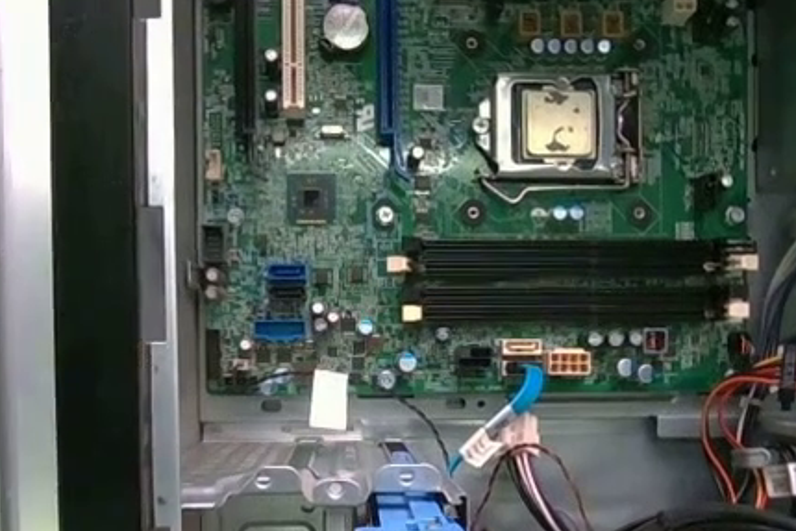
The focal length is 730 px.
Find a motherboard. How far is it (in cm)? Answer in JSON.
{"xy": [478, 145], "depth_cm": 32.3}
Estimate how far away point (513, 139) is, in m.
0.321
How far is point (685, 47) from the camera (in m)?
0.325
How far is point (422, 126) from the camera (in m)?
0.324
